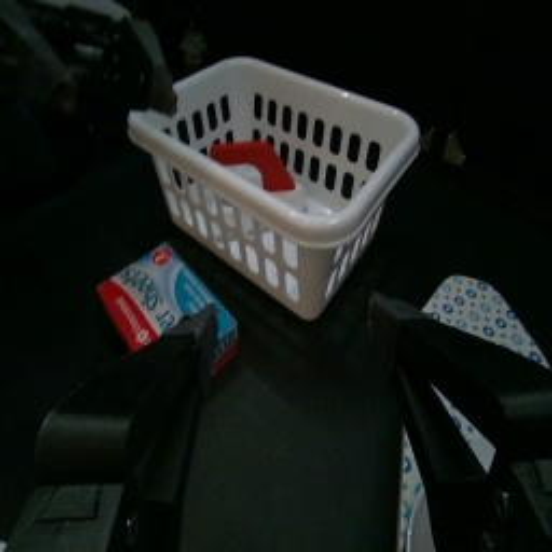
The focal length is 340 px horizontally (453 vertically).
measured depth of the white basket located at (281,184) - 46.0 centimetres
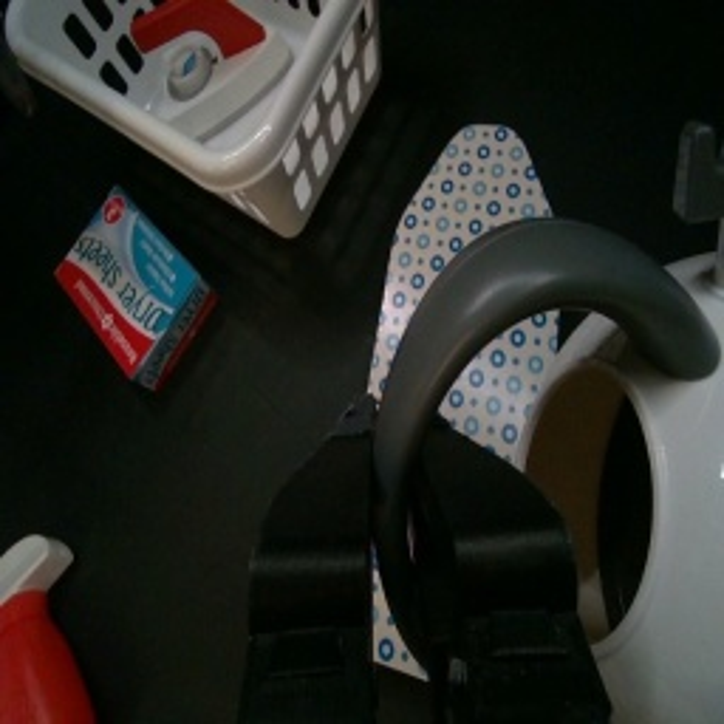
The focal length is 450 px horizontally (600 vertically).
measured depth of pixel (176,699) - 29.8 centimetres
